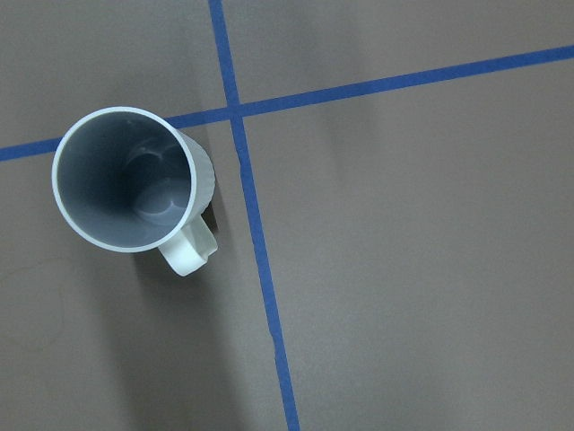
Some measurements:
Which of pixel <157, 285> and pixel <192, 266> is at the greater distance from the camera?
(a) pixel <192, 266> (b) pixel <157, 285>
(b) pixel <157, 285>
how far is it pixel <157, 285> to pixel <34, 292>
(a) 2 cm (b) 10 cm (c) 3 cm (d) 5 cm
(b) 10 cm
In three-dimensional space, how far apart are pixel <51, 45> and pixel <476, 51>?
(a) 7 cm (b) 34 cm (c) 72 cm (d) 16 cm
(b) 34 cm
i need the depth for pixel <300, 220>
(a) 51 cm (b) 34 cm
(b) 34 cm
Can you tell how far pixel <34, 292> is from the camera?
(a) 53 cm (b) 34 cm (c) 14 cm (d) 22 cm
(b) 34 cm
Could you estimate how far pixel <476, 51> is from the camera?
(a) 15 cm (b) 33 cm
(b) 33 cm
